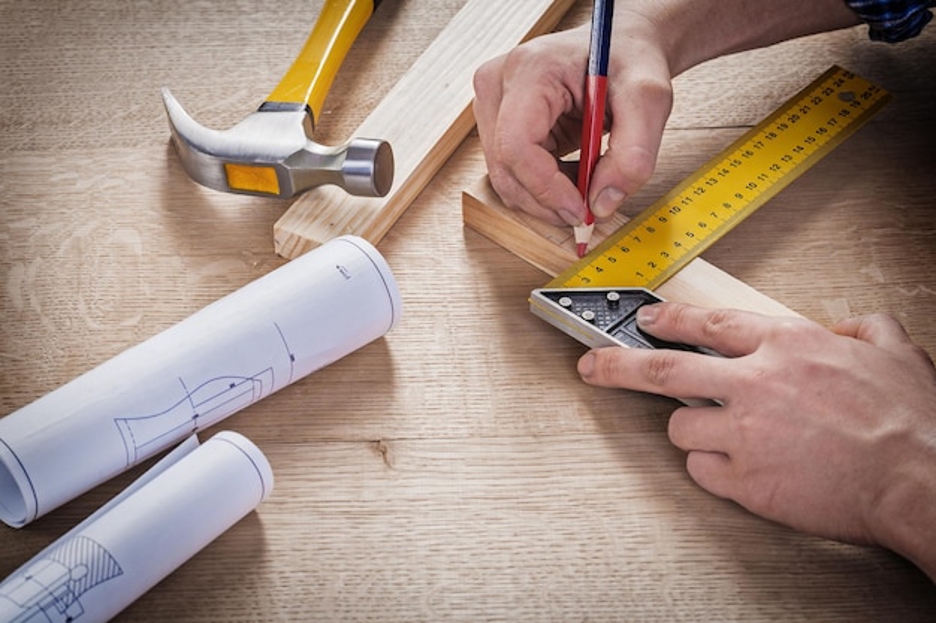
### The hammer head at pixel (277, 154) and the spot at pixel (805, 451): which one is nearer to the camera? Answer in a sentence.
The spot at pixel (805, 451) is nearer.

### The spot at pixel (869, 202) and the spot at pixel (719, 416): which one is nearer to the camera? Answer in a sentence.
The spot at pixel (719, 416) is nearer.

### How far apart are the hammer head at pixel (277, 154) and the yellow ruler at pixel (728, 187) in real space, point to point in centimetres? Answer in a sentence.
It comes to 25.5 centimetres.

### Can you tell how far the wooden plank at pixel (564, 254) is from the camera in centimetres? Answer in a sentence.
I'd estimate 82.2 centimetres.

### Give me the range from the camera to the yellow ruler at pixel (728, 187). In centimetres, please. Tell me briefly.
Roughly 86.0 centimetres.

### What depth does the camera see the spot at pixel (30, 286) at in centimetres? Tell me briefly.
Around 82.2 centimetres.

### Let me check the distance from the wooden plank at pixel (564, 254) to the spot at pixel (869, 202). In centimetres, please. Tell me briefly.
About 18.5 centimetres.

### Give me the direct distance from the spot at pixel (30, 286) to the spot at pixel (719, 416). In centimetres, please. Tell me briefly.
~37.6 centimetres

